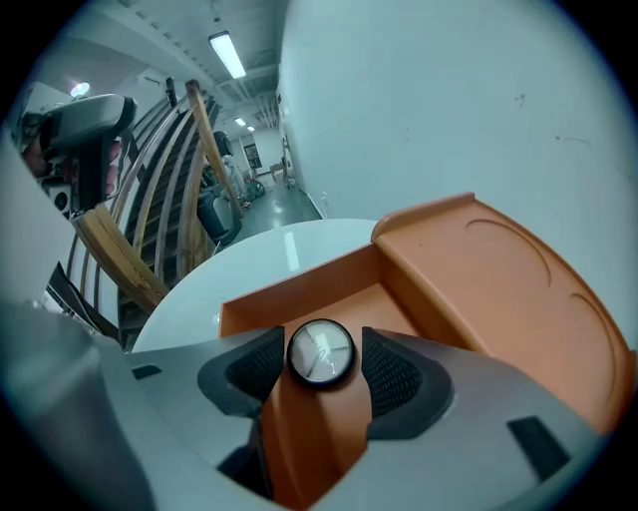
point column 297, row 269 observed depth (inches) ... 7.8
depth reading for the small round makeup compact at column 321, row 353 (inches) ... 3.7
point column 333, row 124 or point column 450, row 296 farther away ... point column 333, row 124
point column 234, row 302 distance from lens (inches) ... 4.0
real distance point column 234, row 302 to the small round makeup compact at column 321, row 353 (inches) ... 2.9
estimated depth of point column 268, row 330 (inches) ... 3.4
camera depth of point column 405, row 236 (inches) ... 3.9
